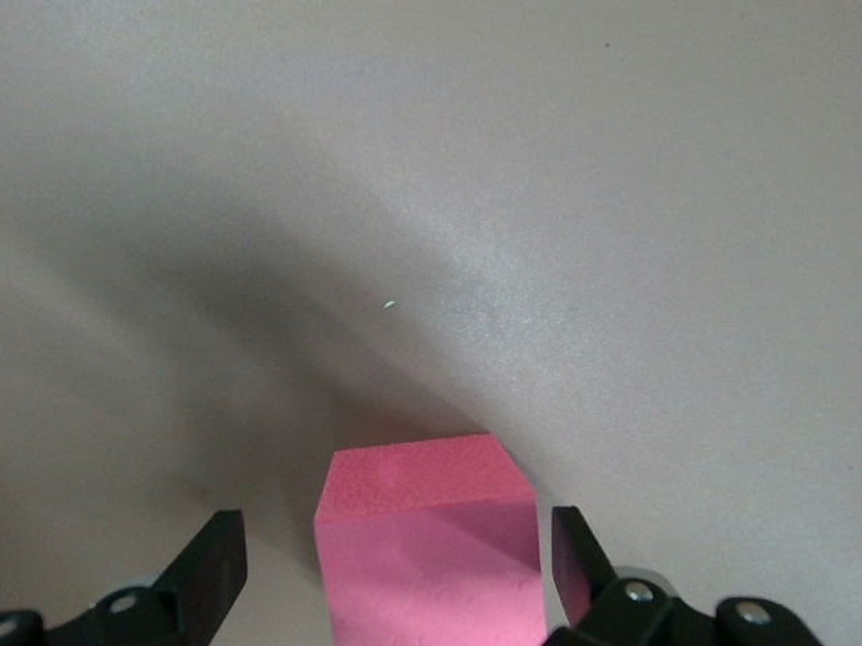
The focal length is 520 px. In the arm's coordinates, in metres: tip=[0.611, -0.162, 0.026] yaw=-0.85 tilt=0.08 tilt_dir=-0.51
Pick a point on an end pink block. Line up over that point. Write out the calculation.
End pink block: at (426, 528)
Where the gripper would land: (399, 514)
Gap right in the image ≈ 0.006 m
Gap up in the image ≈ 0.012 m (measured parallel to the ground, though from here the point appears below the landing spot)
Image right, in the arm's axes = (cos(yaw), sin(yaw)) = (cos(-0.85), sin(-0.85)) = (0.660, -0.751)
Image up, in the arm's axes = (-sin(yaw), cos(yaw)) = (0.751, 0.660)
Move = gap right × image right + gap up × image up = 0.006 × (0.660, -0.751) + 0.012 × (0.751, 0.660) = (0.013, 0.003) m
Goal = tip + move = (0.611, -0.162) + (0.013, 0.003) = (0.624, -0.159) m
Distance to move = √(0.013² + 0.003²) = 0.013 m
Lined up to begin with (within 0.02 m)? 0.013 < 0.02, so yes
